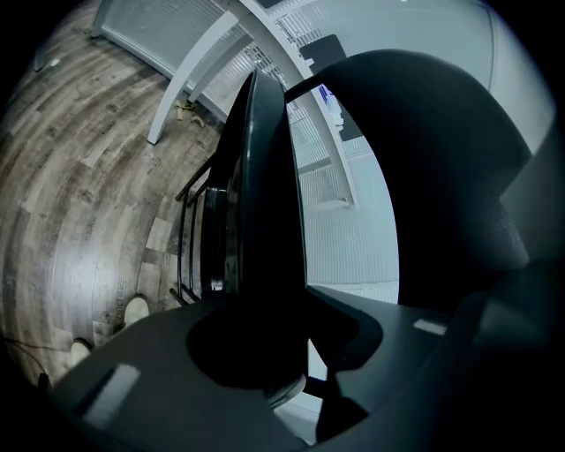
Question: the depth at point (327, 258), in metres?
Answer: Roughly 0.984 metres.

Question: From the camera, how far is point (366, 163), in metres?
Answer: Around 1.045 metres.

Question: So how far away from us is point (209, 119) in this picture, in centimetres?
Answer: The camera is 79.5 centimetres from point (209, 119).

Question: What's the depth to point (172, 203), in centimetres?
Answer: Roughly 57.1 centimetres.

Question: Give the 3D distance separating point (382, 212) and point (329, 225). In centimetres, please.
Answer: roughly 42.7 centimetres

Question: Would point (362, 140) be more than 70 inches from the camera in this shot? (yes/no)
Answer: No.

